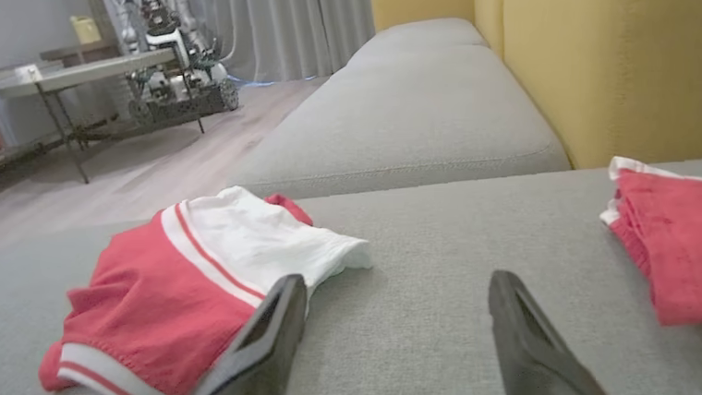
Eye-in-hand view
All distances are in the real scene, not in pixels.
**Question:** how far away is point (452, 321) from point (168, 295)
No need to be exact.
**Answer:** ~16 centimetres

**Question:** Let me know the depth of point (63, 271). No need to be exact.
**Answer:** ~46 centimetres

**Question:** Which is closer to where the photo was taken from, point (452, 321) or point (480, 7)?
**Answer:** Point (452, 321)

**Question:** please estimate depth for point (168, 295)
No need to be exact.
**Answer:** ~25 centimetres

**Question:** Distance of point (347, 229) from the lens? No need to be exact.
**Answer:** ~41 centimetres

